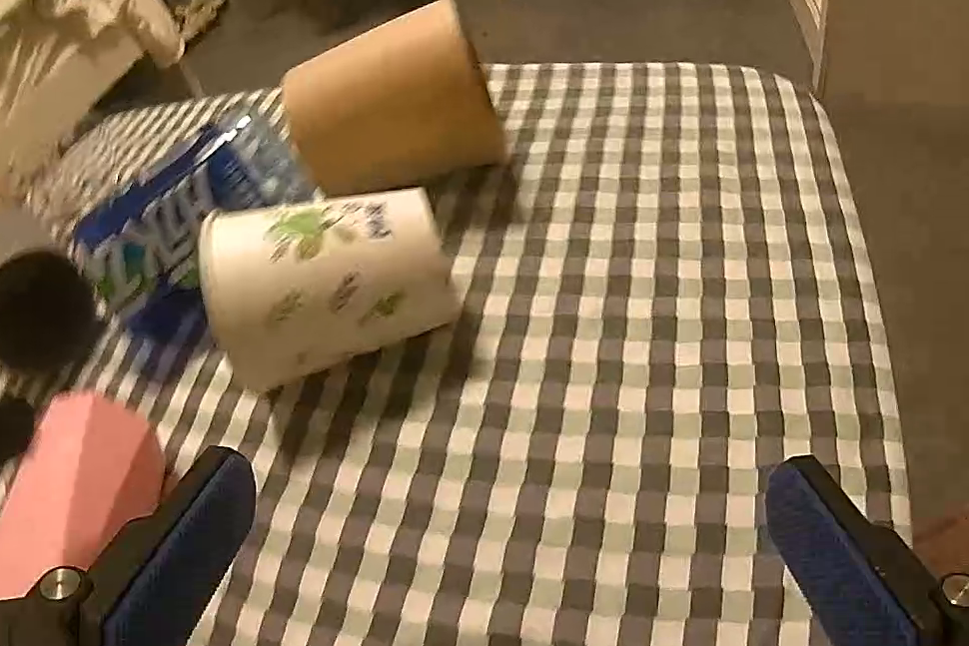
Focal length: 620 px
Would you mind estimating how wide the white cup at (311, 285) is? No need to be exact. Edge to edge, the white cup at (311, 285) spans 6 centimeters.
